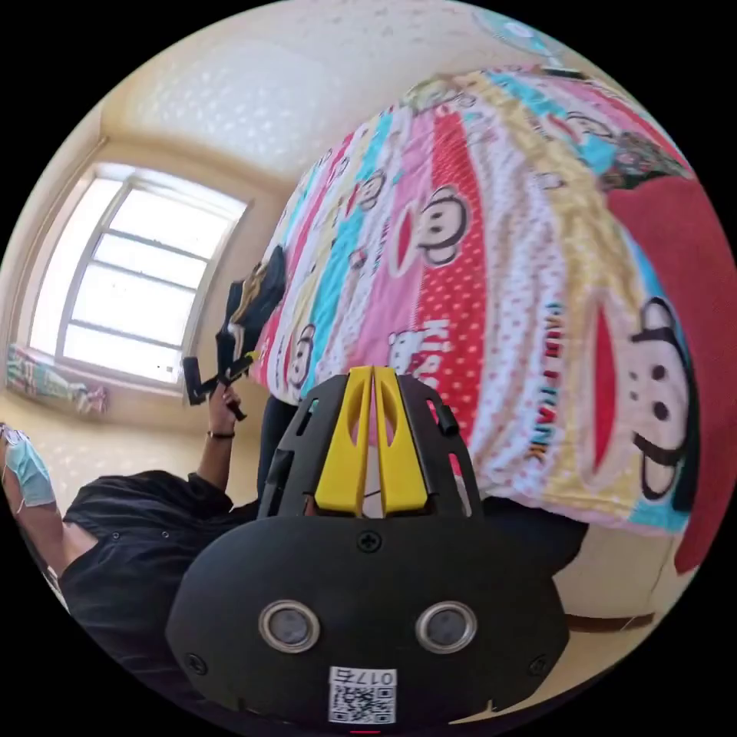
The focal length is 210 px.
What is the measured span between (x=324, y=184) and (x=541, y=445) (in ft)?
4.467

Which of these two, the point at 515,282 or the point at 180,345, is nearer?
the point at 515,282

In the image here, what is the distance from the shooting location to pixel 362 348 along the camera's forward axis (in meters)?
0.384

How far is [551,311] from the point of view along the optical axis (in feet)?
0.590

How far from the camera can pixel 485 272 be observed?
249 mm

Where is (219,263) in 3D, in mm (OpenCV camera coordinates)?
(-1269, -940, 1398)

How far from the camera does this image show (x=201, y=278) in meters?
1.452

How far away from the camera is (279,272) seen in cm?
83.8

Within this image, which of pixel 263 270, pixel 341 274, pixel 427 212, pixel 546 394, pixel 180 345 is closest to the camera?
pixel 546 394

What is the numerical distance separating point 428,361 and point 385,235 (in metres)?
0.332

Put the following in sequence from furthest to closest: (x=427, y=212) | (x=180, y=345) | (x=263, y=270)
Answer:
(x=180, y=345) > (x=263, y=270) > (x=427, y=212)

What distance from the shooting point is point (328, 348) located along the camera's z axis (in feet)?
1.507

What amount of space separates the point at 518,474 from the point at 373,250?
48.9 cm

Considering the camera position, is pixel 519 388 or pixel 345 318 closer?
pixel 519 388

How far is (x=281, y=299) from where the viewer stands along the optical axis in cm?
80.4

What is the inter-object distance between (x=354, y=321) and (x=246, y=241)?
1.848 metres

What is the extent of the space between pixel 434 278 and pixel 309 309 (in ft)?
1.264

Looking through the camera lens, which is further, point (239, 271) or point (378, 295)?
point (239, 271)

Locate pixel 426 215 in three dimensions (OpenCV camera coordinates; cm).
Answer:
(11.0, -31.3, 34.3)

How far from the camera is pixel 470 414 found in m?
0.231

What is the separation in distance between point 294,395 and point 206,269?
6.138 feet

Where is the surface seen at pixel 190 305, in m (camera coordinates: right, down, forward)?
(-1.606, -0.630, 1.464)

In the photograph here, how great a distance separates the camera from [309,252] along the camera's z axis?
0.684 metres
